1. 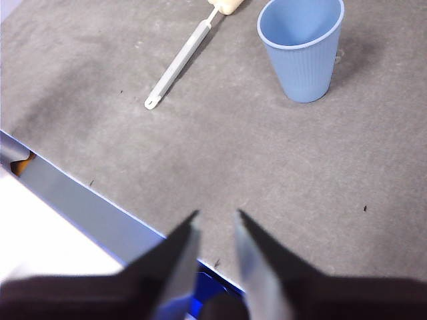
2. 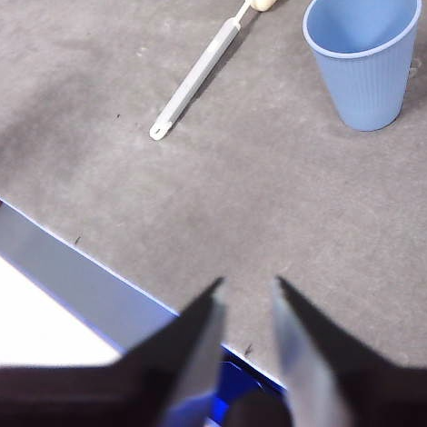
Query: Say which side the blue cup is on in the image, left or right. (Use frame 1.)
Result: right
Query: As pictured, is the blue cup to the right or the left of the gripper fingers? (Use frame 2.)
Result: right
